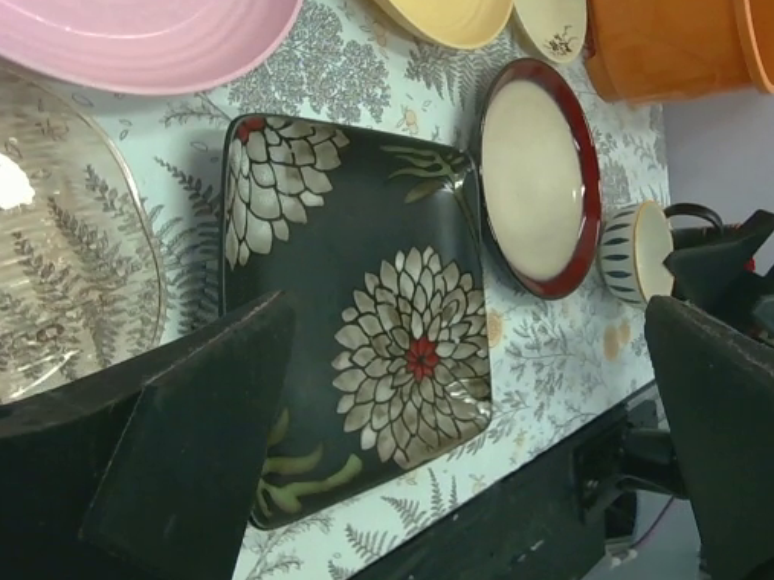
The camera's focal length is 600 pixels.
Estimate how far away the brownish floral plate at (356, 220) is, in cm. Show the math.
Physical size ≈ 19.3 cm
Opposite edges: (343, 127), (365, 488)
Size in pixels = √((365 - 343)² + (488 - 127)²) = 362 px
Distance = focal length × physical size / size in pixels = 600 × 19.3 / 362 = 32.0 cm
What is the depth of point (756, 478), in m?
0.091
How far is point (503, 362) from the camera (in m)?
0.471
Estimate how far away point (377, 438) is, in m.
0.339
